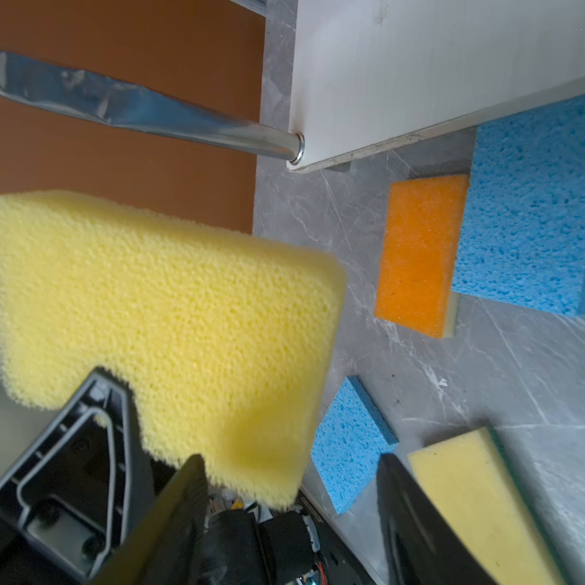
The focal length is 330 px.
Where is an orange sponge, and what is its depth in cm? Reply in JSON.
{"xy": [419, 254], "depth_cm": 26.4}
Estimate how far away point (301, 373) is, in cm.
8.9
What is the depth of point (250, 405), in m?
0.09
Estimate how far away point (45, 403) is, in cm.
11.5
